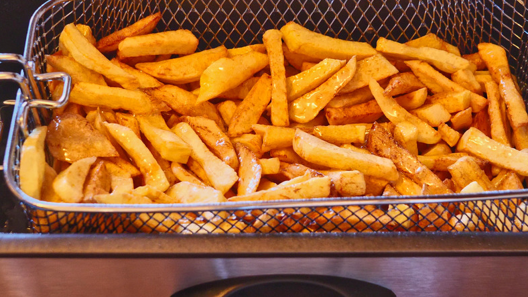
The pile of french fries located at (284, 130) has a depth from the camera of forty centimetres.
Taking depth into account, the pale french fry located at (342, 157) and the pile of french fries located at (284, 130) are three centimetres apart.
